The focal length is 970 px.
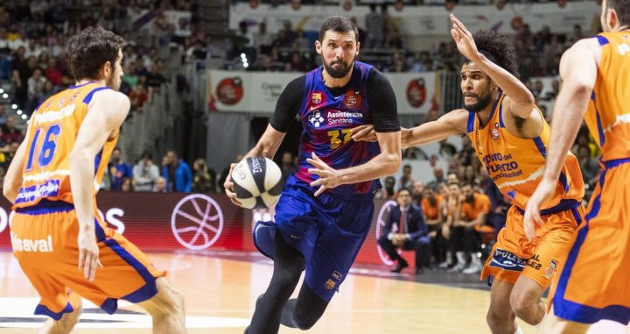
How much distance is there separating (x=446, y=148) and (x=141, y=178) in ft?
19.7

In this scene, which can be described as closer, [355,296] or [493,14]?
[355,296]

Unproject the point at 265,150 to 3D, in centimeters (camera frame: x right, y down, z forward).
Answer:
(-33, -11, 645)

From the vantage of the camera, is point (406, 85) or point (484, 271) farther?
point (406, 85)

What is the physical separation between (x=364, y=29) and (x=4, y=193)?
63.8 feet

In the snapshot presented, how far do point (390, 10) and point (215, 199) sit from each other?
890cm

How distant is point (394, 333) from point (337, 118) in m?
3.03

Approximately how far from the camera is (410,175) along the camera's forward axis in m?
18.3

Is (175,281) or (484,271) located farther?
(175,281)

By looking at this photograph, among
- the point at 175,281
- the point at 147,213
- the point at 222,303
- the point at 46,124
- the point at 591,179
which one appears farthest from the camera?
the point at 147,213

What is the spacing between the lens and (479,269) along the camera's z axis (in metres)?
15.0

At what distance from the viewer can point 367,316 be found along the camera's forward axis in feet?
31.6

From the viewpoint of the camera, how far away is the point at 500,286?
605cm

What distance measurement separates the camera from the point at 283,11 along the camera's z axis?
25.0m

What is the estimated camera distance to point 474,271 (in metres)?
14.9

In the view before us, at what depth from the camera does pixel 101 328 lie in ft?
26.7

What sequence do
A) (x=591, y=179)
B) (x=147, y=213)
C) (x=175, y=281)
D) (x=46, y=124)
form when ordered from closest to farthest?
1. (x=46, y=124)
2. (x=175, y=281)
3. (x=591, y=179)
4. (x=147, y=213)

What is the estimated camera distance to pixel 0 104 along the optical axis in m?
19.8

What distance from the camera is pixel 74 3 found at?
960 inches

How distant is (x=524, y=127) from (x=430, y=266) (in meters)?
9.93

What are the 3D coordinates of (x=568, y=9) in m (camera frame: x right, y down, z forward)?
(6.11, -3.80, 23.50)

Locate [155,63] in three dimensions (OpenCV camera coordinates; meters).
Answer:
(-3.59, -2.32, 21.91)

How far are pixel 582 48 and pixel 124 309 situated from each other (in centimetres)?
633
